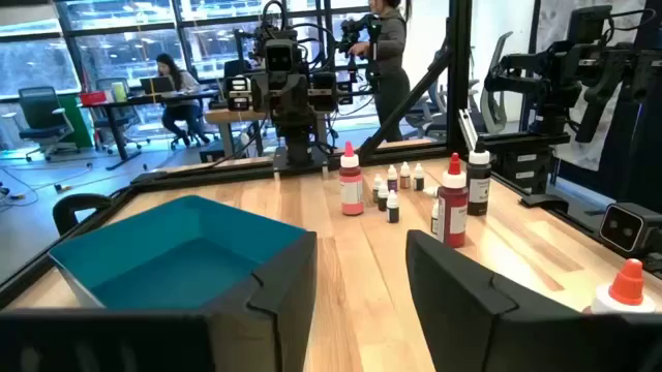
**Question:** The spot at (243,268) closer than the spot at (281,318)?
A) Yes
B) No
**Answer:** B

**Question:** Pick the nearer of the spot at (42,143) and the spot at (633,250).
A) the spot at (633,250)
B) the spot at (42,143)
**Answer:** A

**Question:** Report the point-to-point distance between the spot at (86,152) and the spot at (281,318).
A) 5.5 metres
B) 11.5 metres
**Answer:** A

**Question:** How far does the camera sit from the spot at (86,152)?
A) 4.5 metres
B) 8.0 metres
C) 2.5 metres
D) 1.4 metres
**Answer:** A

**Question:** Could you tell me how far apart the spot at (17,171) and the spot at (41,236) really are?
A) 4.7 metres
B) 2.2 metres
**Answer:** B

